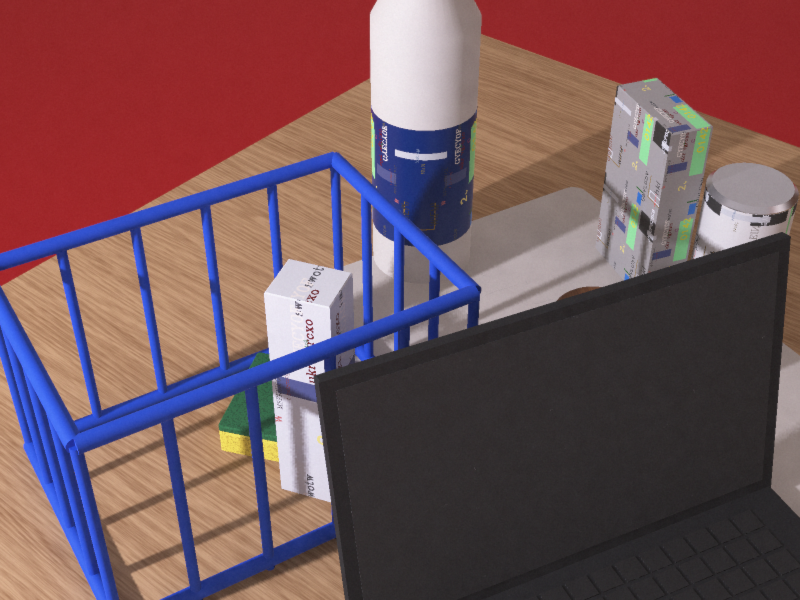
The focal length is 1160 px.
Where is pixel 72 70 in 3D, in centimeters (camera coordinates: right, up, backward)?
(-88.9, 62.3, -316.3)

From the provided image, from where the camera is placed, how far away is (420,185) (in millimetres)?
962

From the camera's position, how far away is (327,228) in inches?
43.01

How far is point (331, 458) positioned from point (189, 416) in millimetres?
273

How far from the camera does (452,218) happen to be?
992mm

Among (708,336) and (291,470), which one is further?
(291,470)

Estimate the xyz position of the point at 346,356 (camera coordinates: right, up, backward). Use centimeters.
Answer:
(-3.5, -3.7, -76.8)

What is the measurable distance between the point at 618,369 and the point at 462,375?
4.36 inches

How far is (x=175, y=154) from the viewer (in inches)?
111.36

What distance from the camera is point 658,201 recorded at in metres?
0.942

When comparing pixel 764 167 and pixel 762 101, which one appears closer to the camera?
pixel 764 167

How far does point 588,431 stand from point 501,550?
0.308 feet

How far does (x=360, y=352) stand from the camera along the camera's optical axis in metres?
0.938

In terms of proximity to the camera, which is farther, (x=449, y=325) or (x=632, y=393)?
(x=449, y=325)

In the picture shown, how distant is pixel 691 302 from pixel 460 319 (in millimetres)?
297

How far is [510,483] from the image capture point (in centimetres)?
71.8

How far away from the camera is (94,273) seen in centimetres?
103.8

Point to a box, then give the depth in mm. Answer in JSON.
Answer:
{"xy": [292, 326], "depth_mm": 735}
